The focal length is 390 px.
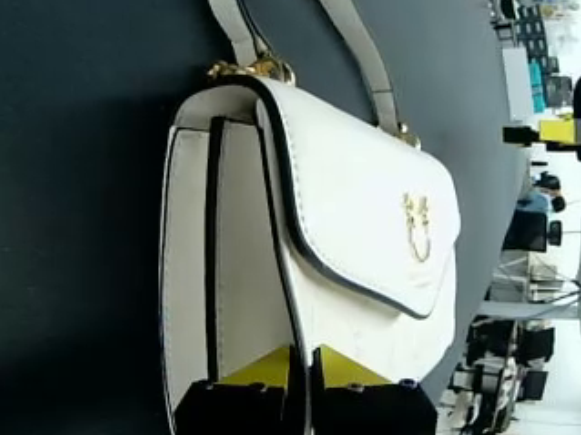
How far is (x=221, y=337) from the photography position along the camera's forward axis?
12.2 cm

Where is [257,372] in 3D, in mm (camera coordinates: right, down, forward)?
(-9, 41, 96)

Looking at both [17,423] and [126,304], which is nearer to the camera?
[17,423]

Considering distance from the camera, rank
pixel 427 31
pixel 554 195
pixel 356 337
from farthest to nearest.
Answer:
pixel 554 195 → pixel 427 31 → pixel 356 337

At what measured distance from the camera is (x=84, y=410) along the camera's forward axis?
4.14 inches

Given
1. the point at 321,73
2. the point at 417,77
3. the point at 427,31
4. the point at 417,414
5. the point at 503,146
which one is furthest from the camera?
the point at 503,146

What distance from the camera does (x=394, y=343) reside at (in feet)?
0.519

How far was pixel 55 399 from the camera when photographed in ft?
0.320

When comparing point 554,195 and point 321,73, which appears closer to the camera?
point 321,73

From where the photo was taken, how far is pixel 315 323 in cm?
11.1

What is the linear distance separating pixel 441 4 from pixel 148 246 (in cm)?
56.0

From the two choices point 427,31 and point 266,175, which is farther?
point 427,31

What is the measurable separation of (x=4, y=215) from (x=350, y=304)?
0.114 meters

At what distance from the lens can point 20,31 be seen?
0.284 ft

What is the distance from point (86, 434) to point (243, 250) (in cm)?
8.7

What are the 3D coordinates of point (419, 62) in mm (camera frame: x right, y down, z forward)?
(138, -166, 374)

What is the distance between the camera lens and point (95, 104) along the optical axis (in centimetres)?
11.2

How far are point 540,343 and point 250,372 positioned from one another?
291.3 cm

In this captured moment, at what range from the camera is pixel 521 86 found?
1380mm

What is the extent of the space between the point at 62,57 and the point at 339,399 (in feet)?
0.417

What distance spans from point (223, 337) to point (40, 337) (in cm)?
6.0

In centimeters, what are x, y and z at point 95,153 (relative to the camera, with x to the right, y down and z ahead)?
(-6.3, -2.0, 11.3)

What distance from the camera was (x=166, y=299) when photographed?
123 mm
